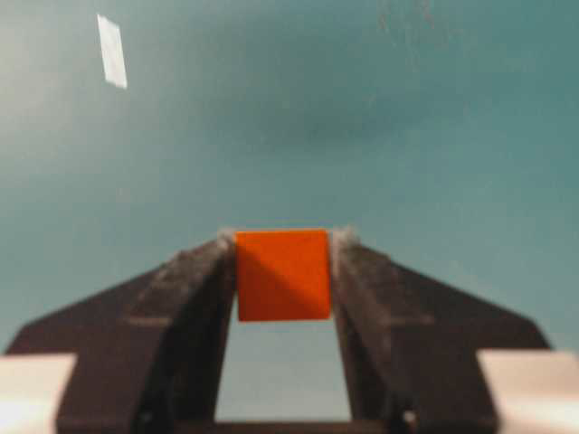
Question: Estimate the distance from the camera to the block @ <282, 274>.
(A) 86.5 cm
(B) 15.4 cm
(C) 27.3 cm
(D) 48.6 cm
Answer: B

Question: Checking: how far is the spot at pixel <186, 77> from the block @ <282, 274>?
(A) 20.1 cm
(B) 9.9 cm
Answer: A

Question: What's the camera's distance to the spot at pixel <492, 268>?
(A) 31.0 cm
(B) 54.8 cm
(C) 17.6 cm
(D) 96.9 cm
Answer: A

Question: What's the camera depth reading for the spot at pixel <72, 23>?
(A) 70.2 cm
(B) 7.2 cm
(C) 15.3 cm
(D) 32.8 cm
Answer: D

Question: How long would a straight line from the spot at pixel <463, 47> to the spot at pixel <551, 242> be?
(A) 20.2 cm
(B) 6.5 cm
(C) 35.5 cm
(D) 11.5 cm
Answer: D

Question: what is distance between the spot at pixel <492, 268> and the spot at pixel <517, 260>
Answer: 1.4 cm

